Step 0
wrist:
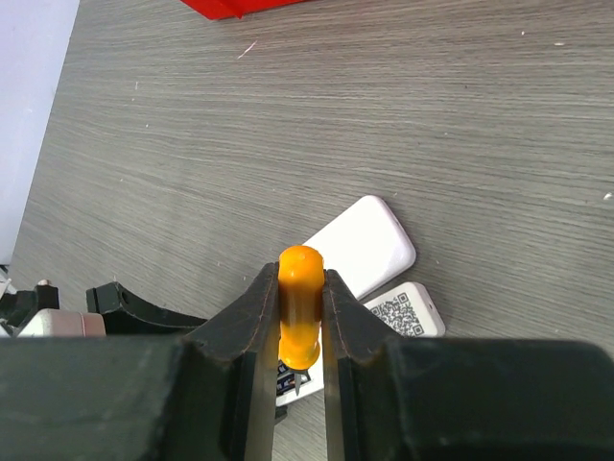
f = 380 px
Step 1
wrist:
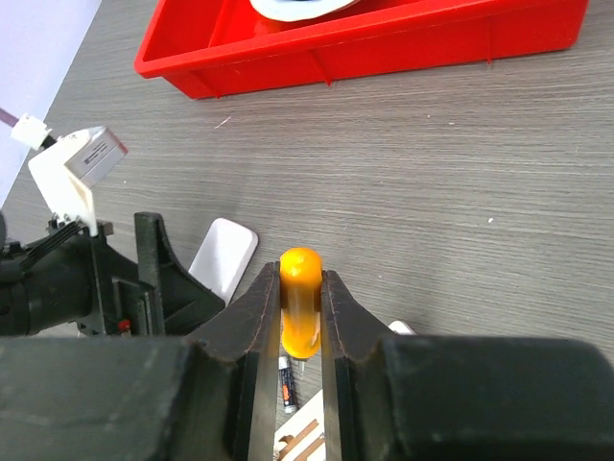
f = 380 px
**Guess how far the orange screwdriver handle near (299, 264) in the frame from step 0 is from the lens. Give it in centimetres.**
About 11.8 centimetres.

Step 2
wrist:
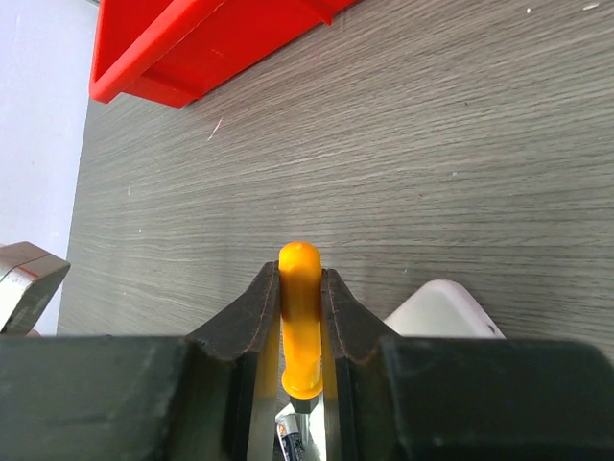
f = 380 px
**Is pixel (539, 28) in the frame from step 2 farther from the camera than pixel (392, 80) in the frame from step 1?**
No.

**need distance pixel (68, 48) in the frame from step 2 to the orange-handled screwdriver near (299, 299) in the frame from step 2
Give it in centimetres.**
About 74.3 centimetres.

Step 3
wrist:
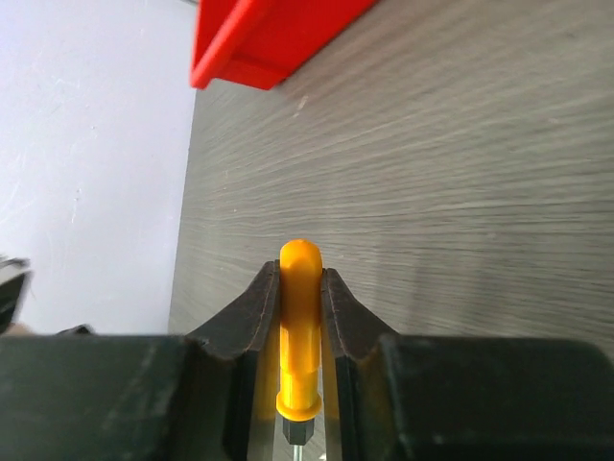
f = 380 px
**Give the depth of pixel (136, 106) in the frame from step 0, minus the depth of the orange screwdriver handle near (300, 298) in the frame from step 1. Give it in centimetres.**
31.8 centimetres.

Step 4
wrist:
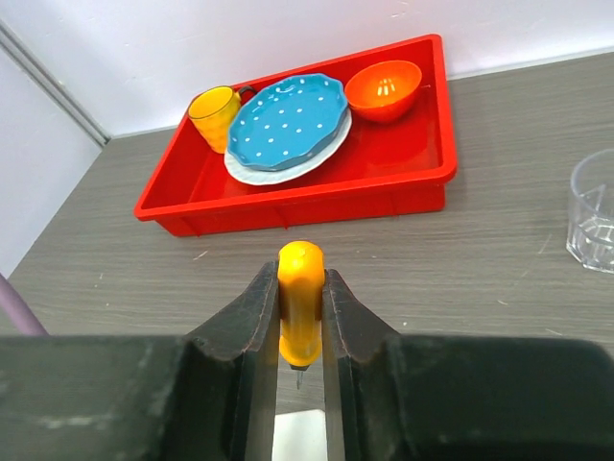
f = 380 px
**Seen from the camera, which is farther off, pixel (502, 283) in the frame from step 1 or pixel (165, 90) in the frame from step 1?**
Pixel (165, 90) in the frame from step 1.

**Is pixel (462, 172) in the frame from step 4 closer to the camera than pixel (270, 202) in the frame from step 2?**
No.

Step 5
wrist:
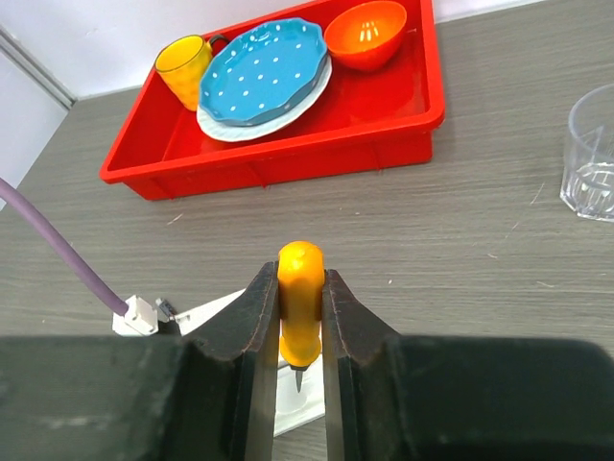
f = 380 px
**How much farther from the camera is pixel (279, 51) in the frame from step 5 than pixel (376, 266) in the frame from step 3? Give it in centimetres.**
32.1 centimetres.

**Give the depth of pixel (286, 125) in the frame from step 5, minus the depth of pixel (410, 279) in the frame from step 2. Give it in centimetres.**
29.2 centimetres.

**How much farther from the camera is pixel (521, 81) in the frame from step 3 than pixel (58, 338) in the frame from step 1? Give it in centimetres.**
11.8 centimetres.

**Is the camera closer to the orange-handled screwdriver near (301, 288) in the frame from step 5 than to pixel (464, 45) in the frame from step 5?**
Yes.

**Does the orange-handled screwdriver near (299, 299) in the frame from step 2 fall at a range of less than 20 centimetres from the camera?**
Yes.

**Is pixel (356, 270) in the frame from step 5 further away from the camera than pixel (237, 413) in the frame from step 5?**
Yes.

